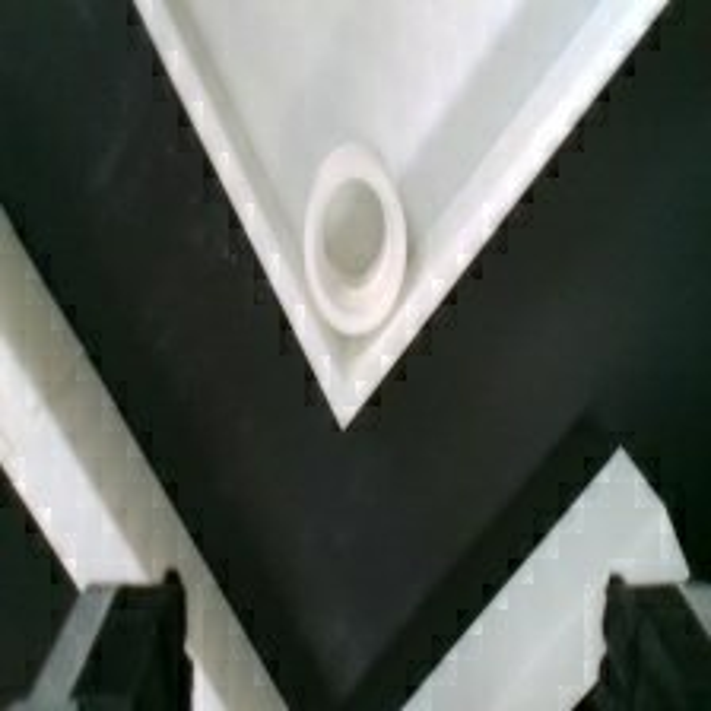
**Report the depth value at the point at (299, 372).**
Approx. 19.3 centimeters

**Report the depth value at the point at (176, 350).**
Approx. 18.9 centimeters

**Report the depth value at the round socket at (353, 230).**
Approx. 18.1 centimeters

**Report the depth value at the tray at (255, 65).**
Approx. 17.1 centimeters

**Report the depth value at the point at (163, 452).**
Approx. 19.6 centimeters

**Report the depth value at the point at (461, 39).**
Approx. 17.2 centimeters

